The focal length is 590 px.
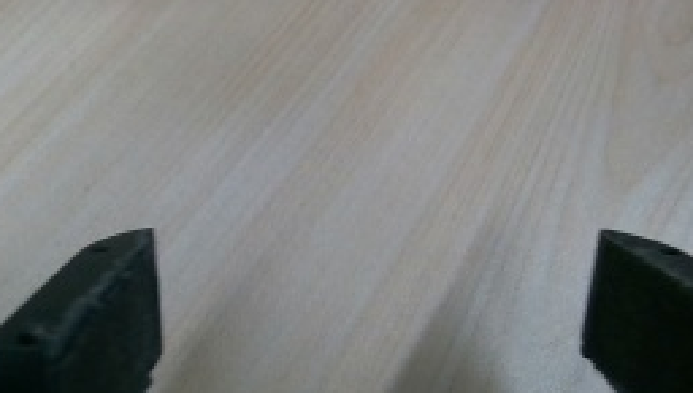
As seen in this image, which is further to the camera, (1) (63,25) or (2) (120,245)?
(1) (63,25)

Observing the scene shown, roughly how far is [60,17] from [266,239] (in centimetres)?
7.8

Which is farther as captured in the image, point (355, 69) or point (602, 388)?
point (355, 69)

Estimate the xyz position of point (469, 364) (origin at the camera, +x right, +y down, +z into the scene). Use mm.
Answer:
(25, 35, 120)

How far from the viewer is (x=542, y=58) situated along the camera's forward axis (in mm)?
159

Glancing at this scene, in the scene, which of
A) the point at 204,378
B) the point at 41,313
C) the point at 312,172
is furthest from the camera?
the point at 312,172

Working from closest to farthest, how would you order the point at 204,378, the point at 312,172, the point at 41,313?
the point at 41,313
the point at 204,378
the point at 312,172

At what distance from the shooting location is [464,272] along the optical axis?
12.9cm

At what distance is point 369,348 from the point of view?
0.12 m

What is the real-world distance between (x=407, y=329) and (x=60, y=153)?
0.279 feet

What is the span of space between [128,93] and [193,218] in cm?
3.6

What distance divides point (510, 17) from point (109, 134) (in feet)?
0.36

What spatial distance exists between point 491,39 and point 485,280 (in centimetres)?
6.8

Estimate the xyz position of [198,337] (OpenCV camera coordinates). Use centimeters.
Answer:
(-3.0, 2.8, 11.5)

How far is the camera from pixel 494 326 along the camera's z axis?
4.90 inches

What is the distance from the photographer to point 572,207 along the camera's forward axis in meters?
0.14

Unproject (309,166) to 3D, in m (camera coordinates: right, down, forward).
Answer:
(-0.008, -0.007, 0.135)

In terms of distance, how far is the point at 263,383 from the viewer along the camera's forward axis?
11.3 cm

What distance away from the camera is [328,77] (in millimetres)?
147

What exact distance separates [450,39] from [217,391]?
0.346 feet

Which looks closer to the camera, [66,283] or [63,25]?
[66,283]

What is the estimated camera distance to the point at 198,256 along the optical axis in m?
0.12

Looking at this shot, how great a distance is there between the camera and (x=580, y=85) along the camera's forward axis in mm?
157
